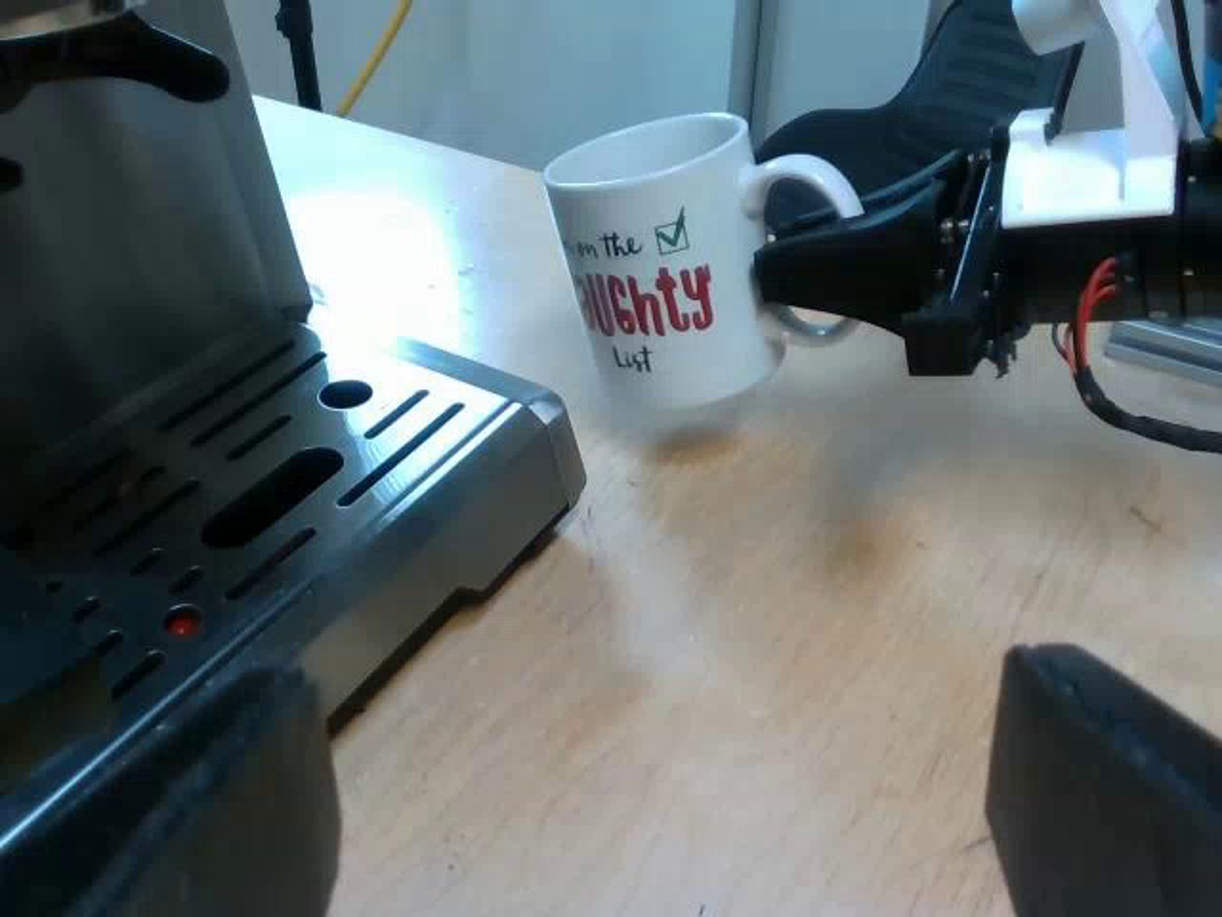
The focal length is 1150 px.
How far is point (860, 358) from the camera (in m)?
0.554
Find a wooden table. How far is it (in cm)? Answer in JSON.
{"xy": [804, 631], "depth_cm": 40.9}
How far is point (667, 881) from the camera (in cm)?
33.0
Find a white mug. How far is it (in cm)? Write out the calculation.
Position in the image: (659, 258)
Opposite edges: (681, 117), (755, 382)
Apparent size = sqrt((755 - 681)^2 + (382 - 117)^2) = 275 px
Real size ≈ 11.0 cm
Depth = focal length * real size / apparent size = 1150 * 11.0 / 275 = 46.0 cm
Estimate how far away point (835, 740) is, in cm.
37.1
